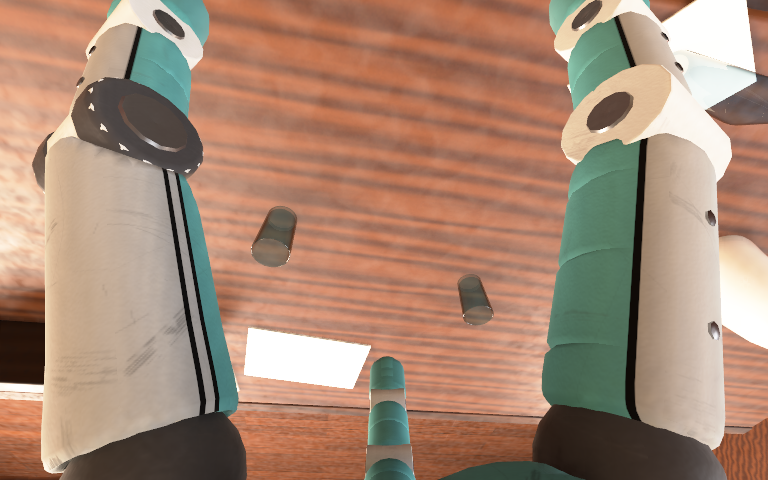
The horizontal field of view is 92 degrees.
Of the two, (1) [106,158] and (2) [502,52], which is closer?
(1) [106,158]

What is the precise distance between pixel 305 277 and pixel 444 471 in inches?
140.15

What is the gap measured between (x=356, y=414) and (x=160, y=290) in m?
1.310

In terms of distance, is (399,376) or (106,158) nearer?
(106,158)

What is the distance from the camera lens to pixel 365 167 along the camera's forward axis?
66.9 centimetres

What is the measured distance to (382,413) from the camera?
16.1 cm

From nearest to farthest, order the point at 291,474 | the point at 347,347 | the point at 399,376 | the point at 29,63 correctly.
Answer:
the point at 399,376 < the point at 29,63 < the point at 347,347 < the point at 291,474

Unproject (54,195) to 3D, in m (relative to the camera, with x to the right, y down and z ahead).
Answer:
(-0.044, -0.006, 0.049)

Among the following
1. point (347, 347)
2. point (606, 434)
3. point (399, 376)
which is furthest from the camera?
point (347, 347)

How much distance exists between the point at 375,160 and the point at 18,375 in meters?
0.905

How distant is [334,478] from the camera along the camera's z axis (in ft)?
11.879

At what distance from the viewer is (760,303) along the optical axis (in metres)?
0.681

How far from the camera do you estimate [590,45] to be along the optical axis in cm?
7.1

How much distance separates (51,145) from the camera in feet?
0.183

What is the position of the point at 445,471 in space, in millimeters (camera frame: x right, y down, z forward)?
(593, 2234, 3571)

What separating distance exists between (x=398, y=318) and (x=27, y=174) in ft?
2.601

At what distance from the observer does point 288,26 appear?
52.9cm

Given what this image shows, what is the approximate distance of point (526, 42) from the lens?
0.548m

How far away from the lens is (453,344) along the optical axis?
100.5cm

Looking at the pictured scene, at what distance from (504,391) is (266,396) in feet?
2.440

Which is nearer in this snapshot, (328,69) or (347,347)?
(328,69)

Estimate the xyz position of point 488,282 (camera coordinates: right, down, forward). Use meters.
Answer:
(0.243, 0.099, 0.859)

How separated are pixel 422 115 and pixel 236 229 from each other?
42.9 centimetres
